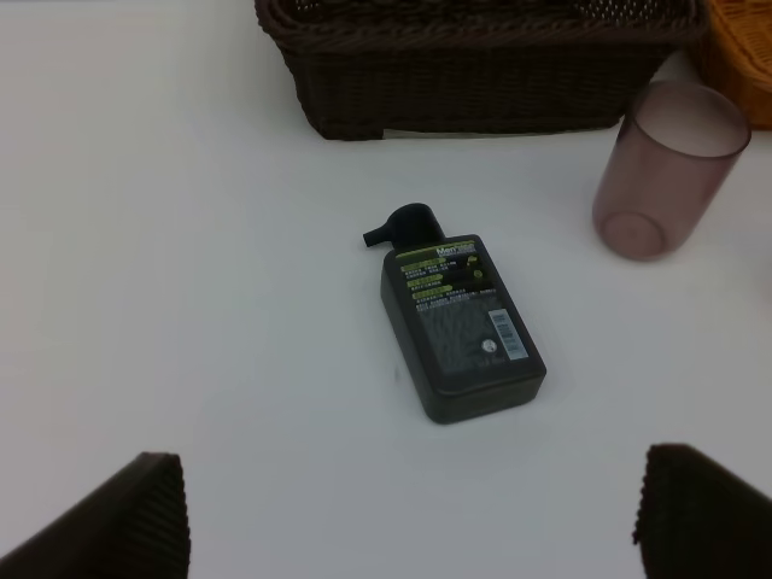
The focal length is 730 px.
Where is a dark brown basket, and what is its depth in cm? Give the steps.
Position in the image: (483, 72)
Edges: (290, 70), (656, 70)
Apparent size = 656 - 290 = 366 px
Real size ≈ 24.5 cm
Depth = focal length * real size / apparent size = 730 * 24.5 / 366 = 48.9 cm
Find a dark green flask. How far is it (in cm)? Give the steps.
Position in the image: (458, 316)
Edges: (394, 333), (506, 288)
Apparent size = sqrt((506 - 394)^2 + (333 - 288)^2) = 121 px
Real size ≈ 6.8 cm
Depth = focal length * real size / apparent size = 730 * 6.8 / 121 = 41.0 cm
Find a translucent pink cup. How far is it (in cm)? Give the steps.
Position in the image: (667, 169)
Edges: (611, 249), (712, 90)
Apparent size = sqrt((712 - 611)^2 + (249 - 90)^2) = 188 px
Real size ≈ 11.2 cm
Depth = focal length * real size / apparent size = 730 * 11.2 / 188 = 43.5 cm
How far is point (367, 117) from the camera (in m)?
0.515
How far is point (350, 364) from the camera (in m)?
0.420
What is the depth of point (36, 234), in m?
0.465
